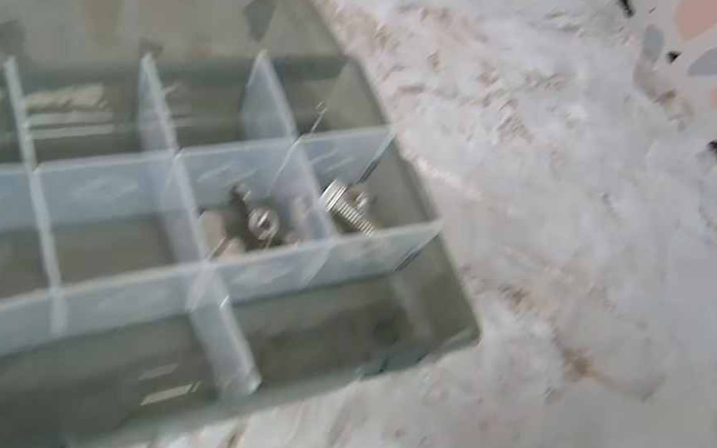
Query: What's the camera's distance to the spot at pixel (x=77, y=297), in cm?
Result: 23.1cm
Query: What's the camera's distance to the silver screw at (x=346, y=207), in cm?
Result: 36.5cm
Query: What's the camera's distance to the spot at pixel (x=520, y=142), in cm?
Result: 51.3cm
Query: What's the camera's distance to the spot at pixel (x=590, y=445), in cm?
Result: 39.0cm
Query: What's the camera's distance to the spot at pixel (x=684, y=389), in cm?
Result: 45.3cm
